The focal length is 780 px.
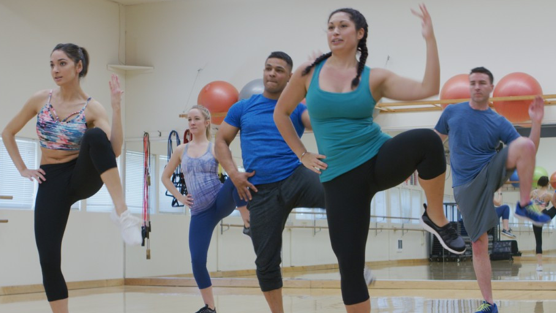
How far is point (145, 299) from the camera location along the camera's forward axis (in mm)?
7869

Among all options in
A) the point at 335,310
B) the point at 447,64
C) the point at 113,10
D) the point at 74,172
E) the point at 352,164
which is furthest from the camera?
the point at 113,10

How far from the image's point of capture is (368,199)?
3.12m

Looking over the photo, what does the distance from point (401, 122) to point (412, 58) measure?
2.73 ft

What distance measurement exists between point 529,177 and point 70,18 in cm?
822

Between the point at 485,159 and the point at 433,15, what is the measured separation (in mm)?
5302

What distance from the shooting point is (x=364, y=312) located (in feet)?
10.5

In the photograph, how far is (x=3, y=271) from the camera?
32.0 feet

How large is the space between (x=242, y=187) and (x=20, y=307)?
3.88m

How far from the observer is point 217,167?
5398mm

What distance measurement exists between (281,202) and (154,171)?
748 cm

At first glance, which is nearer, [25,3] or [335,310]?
[335,310]

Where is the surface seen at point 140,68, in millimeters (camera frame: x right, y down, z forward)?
(-2010, -1292, 11631)

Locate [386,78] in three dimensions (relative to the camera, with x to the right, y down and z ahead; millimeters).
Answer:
(425, -306, 3024)

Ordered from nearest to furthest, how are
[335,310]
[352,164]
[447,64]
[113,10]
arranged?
[352,164], [335,310], [447,64], [113,10]

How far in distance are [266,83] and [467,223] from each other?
70.2 inches

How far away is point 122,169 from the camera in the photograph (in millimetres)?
11299

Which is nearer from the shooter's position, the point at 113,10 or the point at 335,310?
the point at 335,310

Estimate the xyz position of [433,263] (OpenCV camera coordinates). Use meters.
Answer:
(1.98, 1.36, 9.76)

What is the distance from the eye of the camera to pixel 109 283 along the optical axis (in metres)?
11.1

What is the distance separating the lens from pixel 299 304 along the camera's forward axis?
6.73 m

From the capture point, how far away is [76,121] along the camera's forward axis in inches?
153

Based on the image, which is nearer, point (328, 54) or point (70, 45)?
point (328, 54)
